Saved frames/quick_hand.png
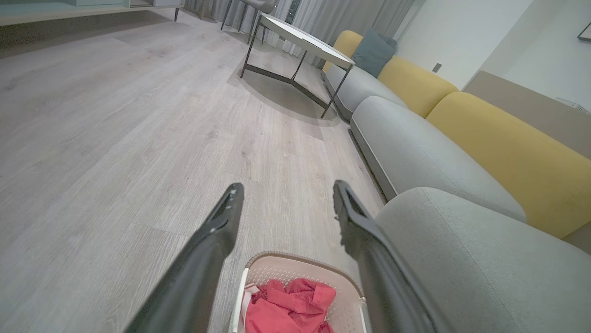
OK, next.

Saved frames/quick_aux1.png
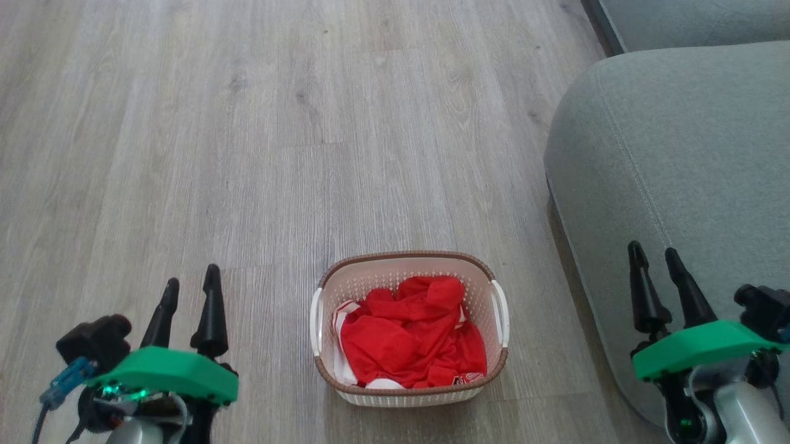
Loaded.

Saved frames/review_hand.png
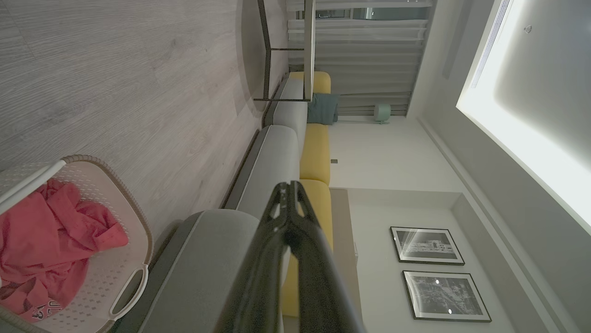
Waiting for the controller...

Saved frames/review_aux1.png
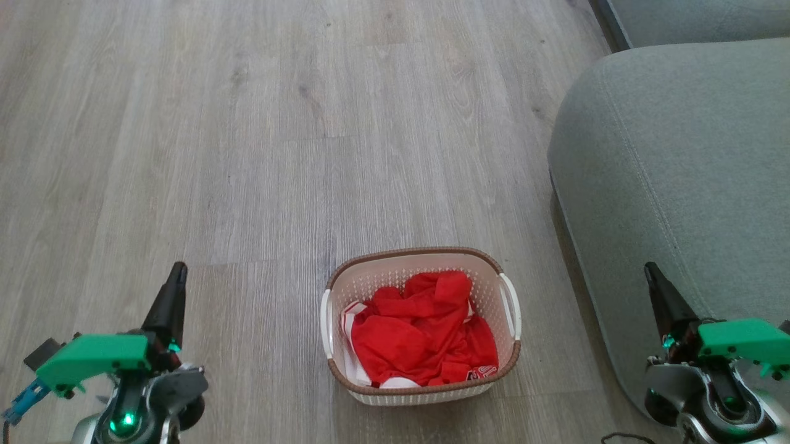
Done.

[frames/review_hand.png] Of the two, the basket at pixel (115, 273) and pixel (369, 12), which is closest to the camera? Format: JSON {"result": "basket at pixel (115, 273)"}
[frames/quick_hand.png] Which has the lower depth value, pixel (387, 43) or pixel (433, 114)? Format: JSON {"result": "pixel (433, 114)"}
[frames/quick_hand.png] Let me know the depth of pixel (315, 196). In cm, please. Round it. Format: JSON {"result_cm": 100}
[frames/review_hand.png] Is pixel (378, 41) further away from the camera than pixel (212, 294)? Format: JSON {"result": true}
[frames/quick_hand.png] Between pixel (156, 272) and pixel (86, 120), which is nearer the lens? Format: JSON {"result": "pixel (156, 272)"}
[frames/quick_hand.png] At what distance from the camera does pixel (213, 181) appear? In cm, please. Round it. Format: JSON {"result_cm": 81}
